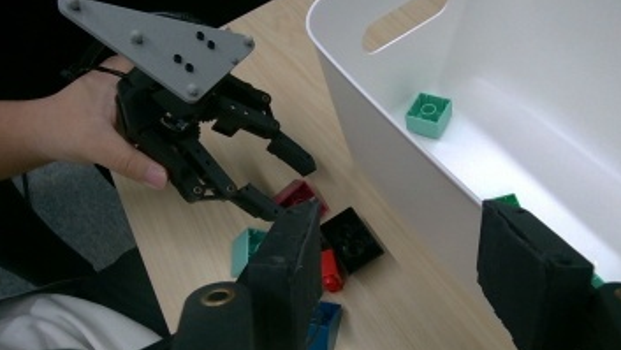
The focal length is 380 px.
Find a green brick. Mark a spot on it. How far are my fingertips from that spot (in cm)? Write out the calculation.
Where the fingertips would meet: pixel (397, 226), depth ≈ 11.2 cm
Green brick: pixel (428, 115), depth ≈ 33.4 cm
Forward = object depth - fingertip depth = 33.4 - 11.2 = 22.2 cm
Right of the fingertips ≈ 4.5 cm
Down from the fingertips ≈ -8.4 cm
Total distance = sqrt(forward^2 + right^2 + down^2) = sqrt(22.2^2 + 4.5^2 + (-8.4)^2) = 24.2 cm
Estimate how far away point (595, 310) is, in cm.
6.9
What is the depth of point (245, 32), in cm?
46.2
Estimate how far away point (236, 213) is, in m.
0.340
